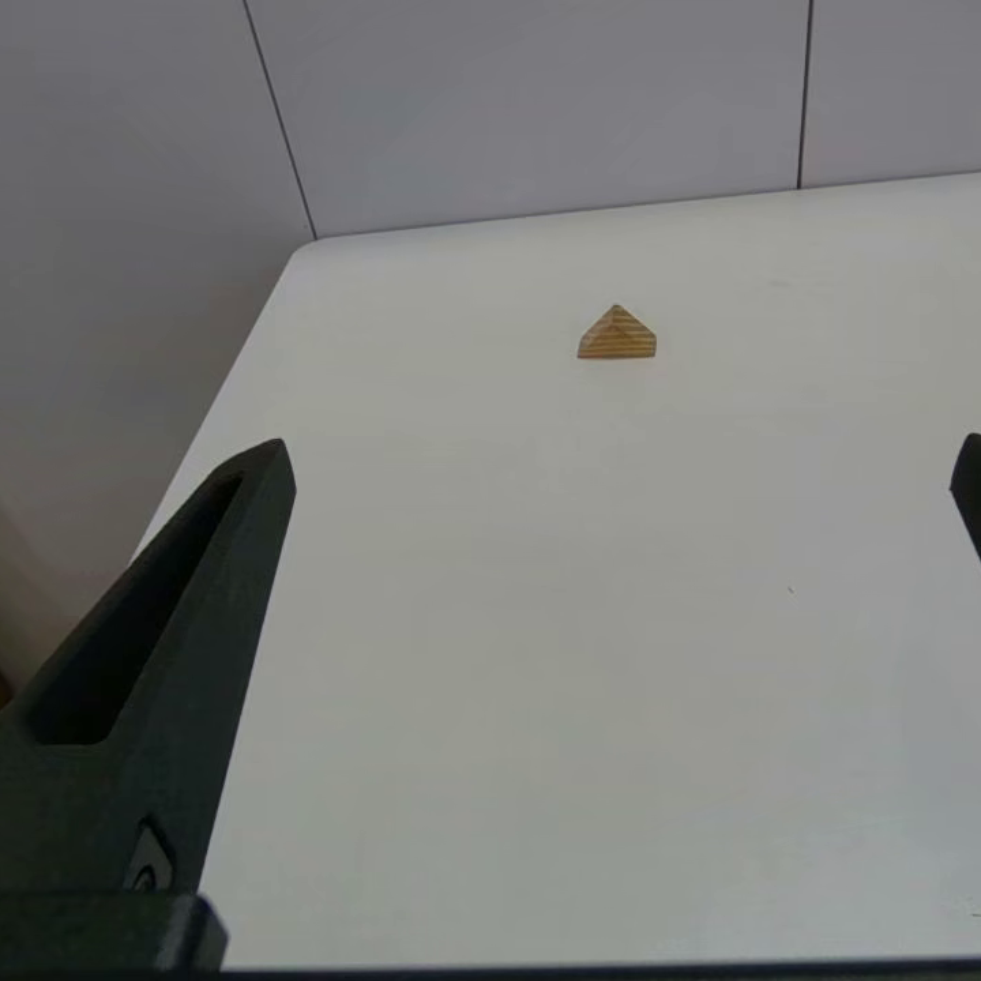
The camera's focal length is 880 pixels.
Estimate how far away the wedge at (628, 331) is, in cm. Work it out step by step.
Real size ≈ 4.1 cm
Endpoints: (586, 331), (653, 331)
Apparent size = 653 - 586 = 67 px
Distance from the camera = focal length * real size / apparent size = 880 * 4.1 / 67 = 53.9 cm
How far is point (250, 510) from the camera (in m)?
0.103
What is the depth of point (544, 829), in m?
0.316
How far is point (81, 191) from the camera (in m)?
0.709
